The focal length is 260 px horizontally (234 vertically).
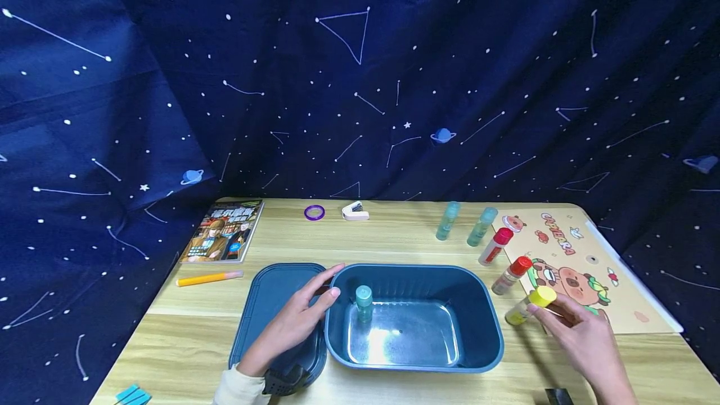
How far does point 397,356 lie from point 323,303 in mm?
193

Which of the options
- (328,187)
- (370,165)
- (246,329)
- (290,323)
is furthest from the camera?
(328,187)

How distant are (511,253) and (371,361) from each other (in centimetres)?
40.0

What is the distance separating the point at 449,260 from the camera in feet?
1.93

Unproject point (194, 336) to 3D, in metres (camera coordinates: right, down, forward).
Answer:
(-0.298, 0.271, 0.486)

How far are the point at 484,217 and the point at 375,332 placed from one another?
332 millimetres

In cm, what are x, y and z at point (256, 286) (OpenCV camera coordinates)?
(-20.7, 19.1, 54.8)

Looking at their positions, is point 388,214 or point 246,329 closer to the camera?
point 246,329

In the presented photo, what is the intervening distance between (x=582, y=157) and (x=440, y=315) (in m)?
0.50

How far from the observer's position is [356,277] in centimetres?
46.7

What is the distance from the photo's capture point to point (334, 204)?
725mm

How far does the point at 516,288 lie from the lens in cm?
53.9

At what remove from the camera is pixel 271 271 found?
568 mm

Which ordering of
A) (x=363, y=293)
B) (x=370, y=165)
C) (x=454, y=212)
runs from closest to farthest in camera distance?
(x=363, y=293) → (x=454, y=212) → (x=370, y=165)

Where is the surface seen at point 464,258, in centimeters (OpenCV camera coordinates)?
(24.4, 13.7, 59.2)

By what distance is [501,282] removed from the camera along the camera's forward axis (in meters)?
0.51

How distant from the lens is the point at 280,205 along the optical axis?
0.73m

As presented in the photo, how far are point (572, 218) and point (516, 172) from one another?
21.0 centimetres

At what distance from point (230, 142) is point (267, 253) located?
28.3 cm

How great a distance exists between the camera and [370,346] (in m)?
0.47

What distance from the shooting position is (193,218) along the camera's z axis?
2.116 feet

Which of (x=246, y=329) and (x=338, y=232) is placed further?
(x=338, y=232)

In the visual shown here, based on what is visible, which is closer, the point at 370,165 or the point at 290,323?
the point at 290,323
